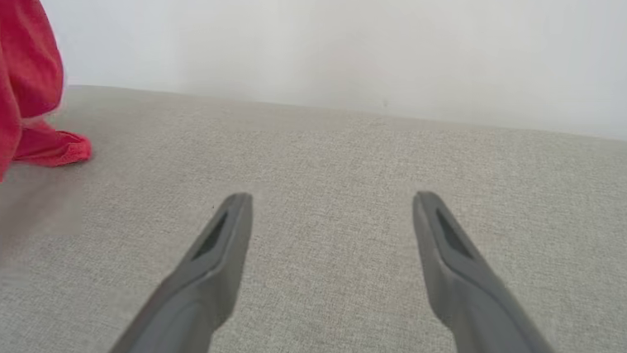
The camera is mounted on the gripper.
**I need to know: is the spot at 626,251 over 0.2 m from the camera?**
Yes

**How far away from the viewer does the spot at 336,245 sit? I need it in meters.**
Around 0.26 m

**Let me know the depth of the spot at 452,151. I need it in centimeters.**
Around 34 cm

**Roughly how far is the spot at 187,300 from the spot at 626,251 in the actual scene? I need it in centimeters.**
Around 28 cm

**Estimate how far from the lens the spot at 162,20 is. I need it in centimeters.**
Around 61 cm

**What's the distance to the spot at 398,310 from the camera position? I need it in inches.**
Around 9 in

